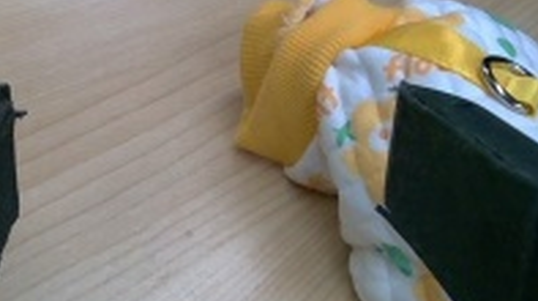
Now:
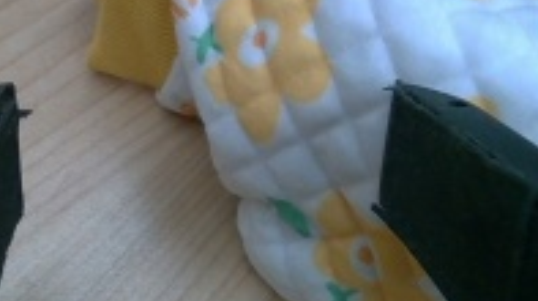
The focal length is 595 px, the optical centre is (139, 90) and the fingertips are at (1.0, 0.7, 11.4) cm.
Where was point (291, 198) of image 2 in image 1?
[400, 244]
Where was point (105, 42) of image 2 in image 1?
[254, 127]
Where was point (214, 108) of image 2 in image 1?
[347, 178]
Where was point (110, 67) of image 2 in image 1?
[254, 146]
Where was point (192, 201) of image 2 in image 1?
[311, 251]
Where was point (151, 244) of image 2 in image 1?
[278, 282]
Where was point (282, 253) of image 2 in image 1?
[388, 287]
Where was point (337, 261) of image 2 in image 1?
[431, 293]
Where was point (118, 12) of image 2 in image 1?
[271, 107]
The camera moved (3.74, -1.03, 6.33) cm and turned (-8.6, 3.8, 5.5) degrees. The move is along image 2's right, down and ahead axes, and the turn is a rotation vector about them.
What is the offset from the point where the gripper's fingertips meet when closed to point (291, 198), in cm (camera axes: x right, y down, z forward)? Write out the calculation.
In image 1: (400, 244)
Lens distortion: small
Without the rotation = (400, 244) rotated by (8.6, -3.8, -5.5) degrees = (357, 127)
Shift in y = 127 - 198 = -71 px
Pixels from centre = 127 - 90 = 37 px
Depth = (focal length · move down - pixels from centre · move ahead) / shift = (595 · (-1.03) - 37 · 6.33) / (-71) = (-612.85 - 234.21) / (-71) = -847.06 / (-71) = 11.9 cm
Right of the camera = (x - centre x) · depth / focal length = (291 - 139) · 11.9 / 595 = 3.0 cm
Down from the camera = (y - centre y) · depth / focal length = (198 - 90) · 11.9 / 595 = 2.2 cm
Offset = (right, down, depth) - fingertips = (3.0, 2.2, 11.9) - (1.0, 0.7, 11.4) = (2.0, 1.5, 0.5) cm
Is that point where the fingertips would close? maybe
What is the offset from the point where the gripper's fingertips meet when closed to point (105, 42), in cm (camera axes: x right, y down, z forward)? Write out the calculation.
In image 1: (254, 127)
Lens distortion: small
Without the rotation = (254, 127) rotated by (8.6, -3.8, -5.5) degrees = (213, 28)
Shift in x = 213 - 105 = 108 px
Pixels from centre = 213 - 139 = 74 px
Depth = (focal length · move right - pixels from centre · move ahead) / shift = (595 · 3.74 - 74 · 6.33) / 108 = (2225.3 - 468.42) / 108 = 1756.88 / 108 = 16.3 cm
Right of the camera = (x - centre x) · depth / focal length = (105 - 139) · 16.3 / 595 = -0.9 cm
Down from the camera = (y - centre y) · depth / focal length = (42 - 90) · 16.3 / 595 = -1.3 cm
Offset = (right, down, depth) - fingertips = (-0.9, -1.3, 16.3) - (1.0, 0.7, 11.4) = (-1.9, -2.0, 4.9) cm
Is that point where the fingertips would close? no
